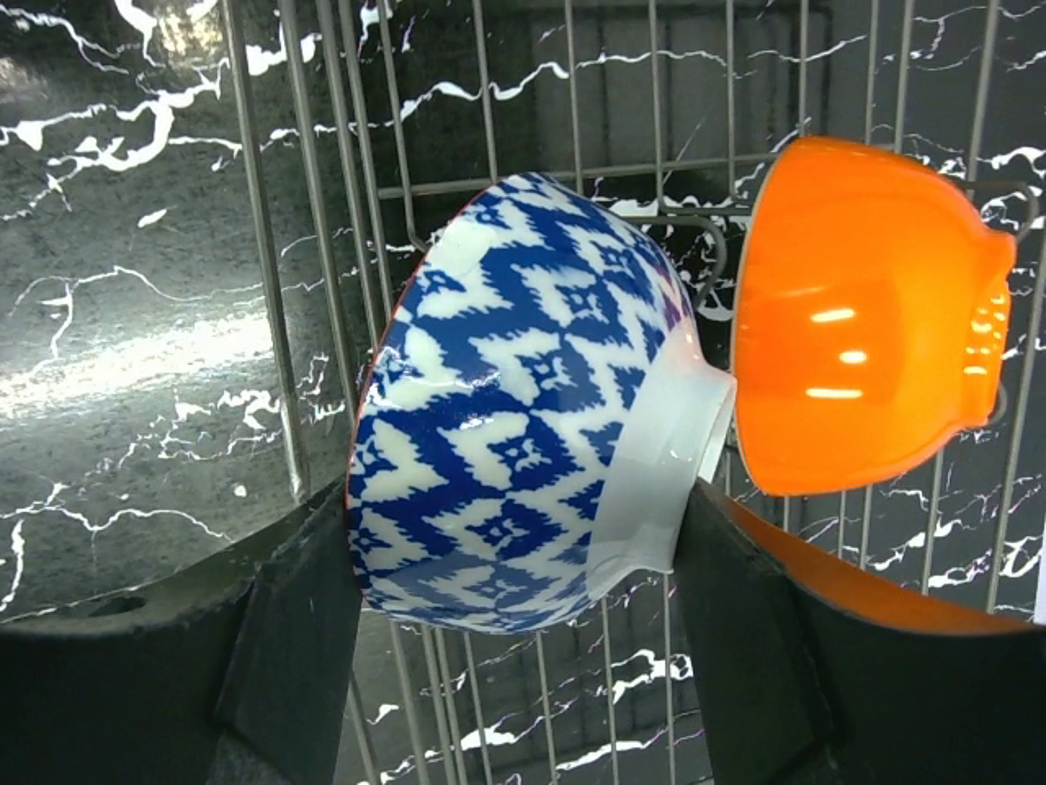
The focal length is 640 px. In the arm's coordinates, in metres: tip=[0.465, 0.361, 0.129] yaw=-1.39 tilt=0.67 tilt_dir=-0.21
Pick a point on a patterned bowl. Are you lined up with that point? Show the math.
Patterned bowl: at (543, 417)
Spot straight below the gripper: (521, 482)
Gap right in the image ≈ -0.005 m (measured parallel to the ground, though from here the point appears right of the landing spot)
Gap up in the image ≈ 0.026 m
Image right, in the arm's axes = (cos(yaw), sin(yaw)) = (cos(-1.39), sin(-1.39)) = (0.180, -0.984)
Image up, in the arm's axes = (-sin(yaw), cos(yaw)) = (0.984, 0.180)
Move = gap right · image right + gap up · image up = -0.005 · (0.180, -0.984) + 0.026 · (0.984, 0.180) = (0.025, 0.010) m
New position = tip + move = (0.465, 0.361) + (0.025, 0.010) = (0.490, 0.371) m
Length of the move = √(0.025² + 0.010²) = 0.027 m
Lined up (within 0.02 m)? 0.027 ≥ 0.02, so no
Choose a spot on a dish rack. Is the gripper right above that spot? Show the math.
Dish rack: at (404, 187)
Spot straight below the gripper: (521, 482)
Gap right in the image ≈ -0.011 m
Gap up in the image ≈ 0.073 m
Image right, in the arm's axes = (cos(yaw), sin(yaw)) = (cos(-1.39), sin(-1.39)) = (0.180, -0.984)
Image up, in the arm's axes = (-sin(yaw), cos(yaw)) = (0.984, 0.180)
Move = gap right · image right + gap up · image up = -0.011 · (0.180, -0.984) + 0.073 · (0.984, 0.180) = (0.070, 0.024) m
New position = tip + move = (0.465, 0.361) + (0.070, 0.024) = (0.535, 0.385) m
Length of the move = √(0.070² + 0.024²) = 0.074 m
Lined up (within 0.02 m)? 0.074 ≥ 0.02, so no
